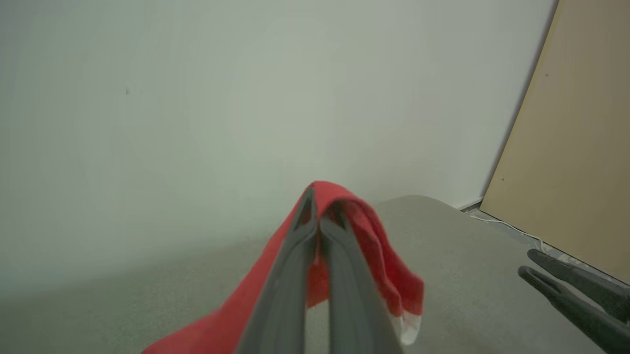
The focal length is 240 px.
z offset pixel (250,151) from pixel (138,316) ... 19.5cm
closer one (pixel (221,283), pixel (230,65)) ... pixel (221,283)
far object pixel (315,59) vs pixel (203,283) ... pixel (315,59)
